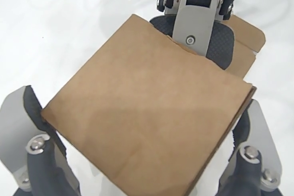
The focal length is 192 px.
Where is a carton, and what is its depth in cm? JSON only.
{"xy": [152, 152], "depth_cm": 8.4}
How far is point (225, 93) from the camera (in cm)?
9.3
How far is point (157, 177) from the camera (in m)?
0.081
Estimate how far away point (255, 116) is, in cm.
10.1
